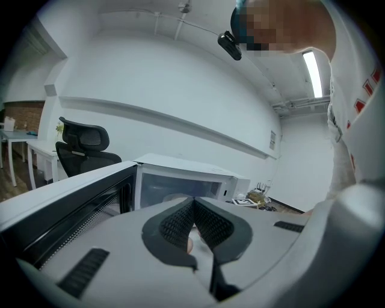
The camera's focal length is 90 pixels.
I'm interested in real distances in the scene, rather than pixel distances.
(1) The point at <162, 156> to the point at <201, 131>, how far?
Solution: roughly 116.6 cm
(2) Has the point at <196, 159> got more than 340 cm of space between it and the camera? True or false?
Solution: false
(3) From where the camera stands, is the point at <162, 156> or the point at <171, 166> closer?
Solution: the point at <171, 166>
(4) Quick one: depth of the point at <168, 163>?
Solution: roughly 31.0 cm
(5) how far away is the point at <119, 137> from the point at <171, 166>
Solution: roughly 128.9 cm
